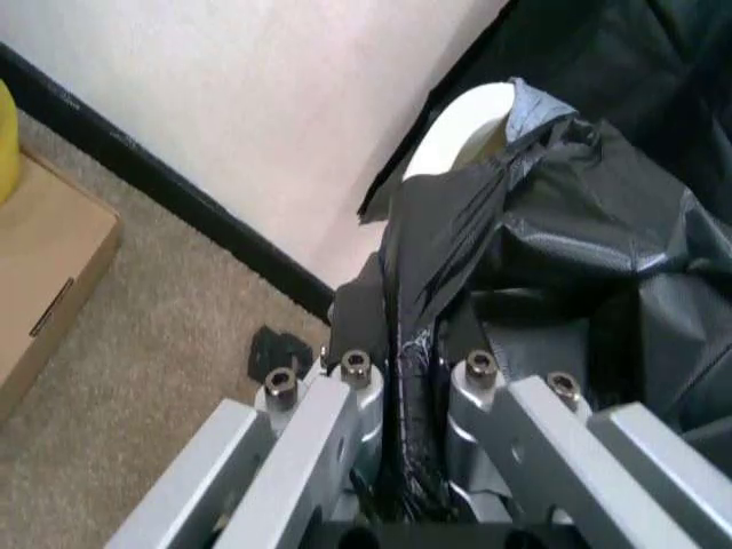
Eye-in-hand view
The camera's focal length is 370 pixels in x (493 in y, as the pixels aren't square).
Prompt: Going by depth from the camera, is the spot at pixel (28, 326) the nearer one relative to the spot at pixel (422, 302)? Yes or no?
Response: No

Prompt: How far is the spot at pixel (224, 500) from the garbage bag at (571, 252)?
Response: distance from the spot at pixel (224, 500) to the garbage bag at (571, 252) is roughly 12.0 cm

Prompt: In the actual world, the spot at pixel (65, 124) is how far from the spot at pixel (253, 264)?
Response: Measured in 3D, the distance from the spot at pixel (65, 124) to the spot at pixel (253, 264) is 24.0 cm.

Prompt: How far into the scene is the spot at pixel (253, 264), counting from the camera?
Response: The estimated depth of the spot at pixel (253, 264) from the camera is 51.0 cm.

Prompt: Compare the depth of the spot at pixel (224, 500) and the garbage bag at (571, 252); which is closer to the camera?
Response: Of the garbage bag at (571, 252) and the spot at pixel (224, 500), the one nearer the lens is the spot at pixel (224, 500).

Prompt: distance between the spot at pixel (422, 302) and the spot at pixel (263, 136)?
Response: Taking depth into account, the spot at pixel (422, 302) and the spot at pixel (263, 136) are 34.3 cm apart.

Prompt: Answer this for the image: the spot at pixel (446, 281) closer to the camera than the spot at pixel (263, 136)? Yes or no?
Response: Yes

